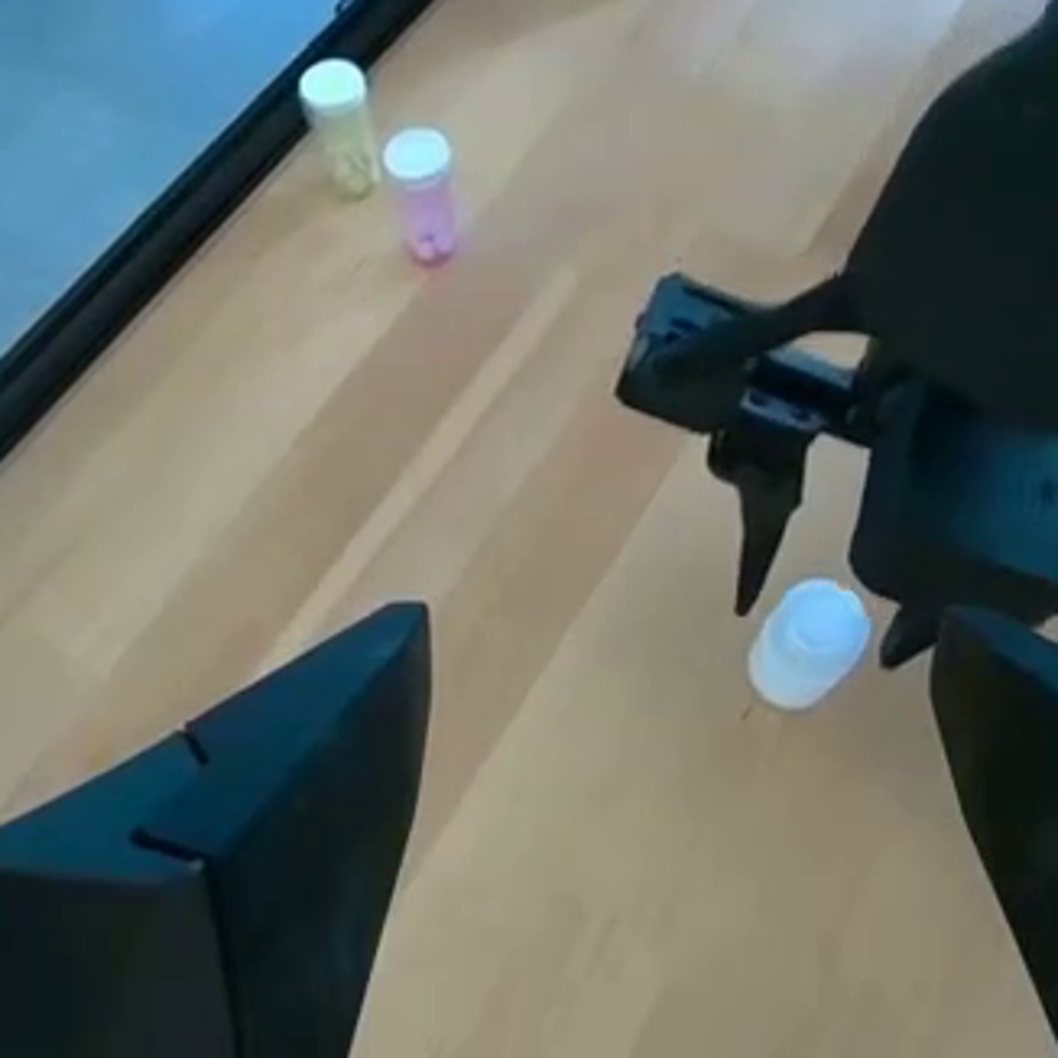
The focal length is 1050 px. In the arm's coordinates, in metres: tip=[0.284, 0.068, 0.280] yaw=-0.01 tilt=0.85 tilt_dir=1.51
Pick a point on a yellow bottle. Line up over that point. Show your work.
Yellow bottle: pixel (335, 124)
Going straight down, the gripper lands at: (574, 937)
Offset right in the image ≈ -0.110 m
Offset up in the image ≈ 0.322 m
Image right, in the arm's axes = (cos(yaw), sin(yaw)) = (cos(-0.01), sin(-0.01)) = (1.000, -0.010)
Image up, in the arm's axes = (-sin(yaw), cos(yaw)) = (0.010, 1.000)
Move = offset right * image right + offset up * image up = -0.110 * (1.000, -0.010) + 0.322 * (0.010, 1.000) = (-0.107, 0.323) m
New position = tip + move = (0.284, 0.068) + (-0.107, 0.323) = (0.177, 0.391) m
Length of the move = sqrt((-0.107)^2 + 0.323^2) = 0.340 m
Lined up to begin with (within 0.02 m)? 0.340 >= 0.02, so no
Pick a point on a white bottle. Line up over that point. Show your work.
White bottle: pixel (806, 644)
Going straight down, the gripper lands at: (574, 937)
Offset right in the image ≈ 0.073 m
Offset up in the image ≈ 0.085 m
Image right, in the arm's axes = (cos(yaw), sin(yaw)) = (cos(-0.01), sin(-0.01)) = (1.000, -0.010)
Image up, in the arm's axes = (-sin(yaw), cos(yaw)) = (0.010, 1.000)
Move = offset right * image right + offset up * image up = 0.073 * (1.000, -0.010) + 0.085 * (0.010, 1.000) = (0.074, 0.084) m
New position = tip + move = (0.284, 0.068) + (0.074, 0.084) = (0.358, 0.152) m
Length of the move = sqrt(0.074^2 + 0.084^2) = 0.112 m
Lined up to begin with (within 0.02 m)? 0.112 >= 0.02, so no
